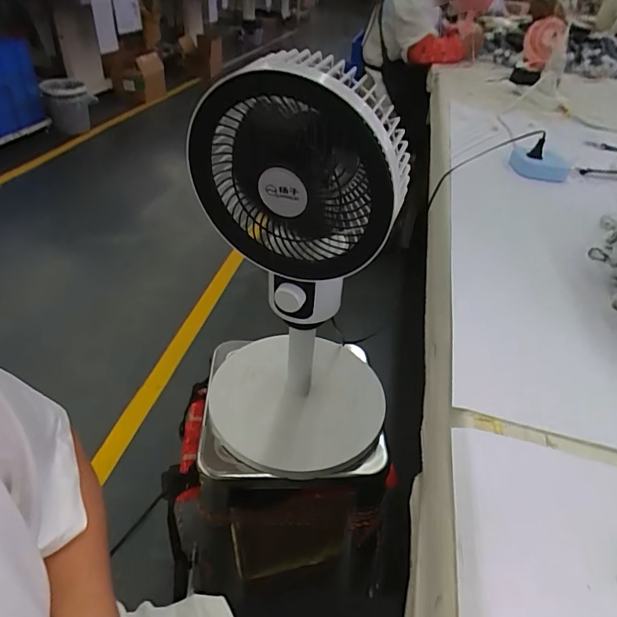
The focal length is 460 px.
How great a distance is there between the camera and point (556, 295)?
980mm

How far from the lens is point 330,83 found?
1.213 ft

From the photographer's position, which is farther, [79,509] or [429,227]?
[429,227]

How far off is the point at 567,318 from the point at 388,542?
60.7 centimetres

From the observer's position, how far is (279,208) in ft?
1.500

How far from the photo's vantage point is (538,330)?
1074mm

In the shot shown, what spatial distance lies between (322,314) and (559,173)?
60.9 cm

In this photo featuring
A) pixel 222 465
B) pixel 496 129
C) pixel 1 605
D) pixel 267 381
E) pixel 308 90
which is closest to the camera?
pixel 1 605

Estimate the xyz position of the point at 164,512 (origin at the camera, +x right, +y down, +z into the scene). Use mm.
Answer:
(-311, 440, 999)

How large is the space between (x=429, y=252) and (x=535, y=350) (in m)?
0.506

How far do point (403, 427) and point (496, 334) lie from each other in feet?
1.130

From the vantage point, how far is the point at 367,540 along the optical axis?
748mm

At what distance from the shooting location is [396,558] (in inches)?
28.58

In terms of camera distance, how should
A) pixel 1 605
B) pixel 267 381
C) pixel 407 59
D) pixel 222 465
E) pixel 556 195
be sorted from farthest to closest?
pixel 407 59 → pixel 556 195 → pixel 267 381 → pixel 222 465 → pixel 1 605

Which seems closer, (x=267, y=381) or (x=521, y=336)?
(x=267, y=381)

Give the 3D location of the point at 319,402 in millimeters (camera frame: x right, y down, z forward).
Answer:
(17, 147, 724)

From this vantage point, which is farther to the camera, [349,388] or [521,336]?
[521,336]

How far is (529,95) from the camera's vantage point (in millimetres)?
1158

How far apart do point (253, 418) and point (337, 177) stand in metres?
0.427

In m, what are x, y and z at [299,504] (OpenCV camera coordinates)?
(-0.014, 0.312, 0.737)

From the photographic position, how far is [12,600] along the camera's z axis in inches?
8.33

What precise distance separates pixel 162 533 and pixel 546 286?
3.203ft

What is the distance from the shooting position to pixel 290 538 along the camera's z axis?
35.04 inches
